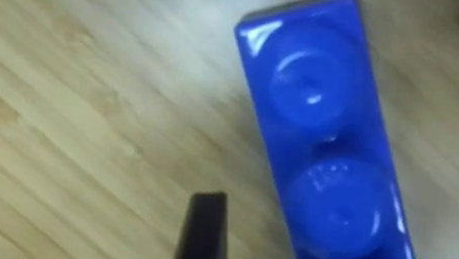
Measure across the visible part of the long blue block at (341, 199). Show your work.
Physical size ≈ 2.8 cm
Edge pixels: (284, 212), (397, 187)
Size in pixels = √((397 − 284)² + (212 − 187)²) = 116 px
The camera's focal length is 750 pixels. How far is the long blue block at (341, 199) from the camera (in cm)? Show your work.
Depth = focal length × physical size / size in pixels = 750 × 2.8 / 116 = 18.1 cm
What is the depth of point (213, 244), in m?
0.132
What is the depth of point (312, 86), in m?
0.165
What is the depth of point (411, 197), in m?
0.211
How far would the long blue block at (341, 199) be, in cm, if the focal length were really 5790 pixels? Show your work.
Depth = focal length × physical size / size in pixels = 5790 × 2.8 / 116 = 139.8 cm
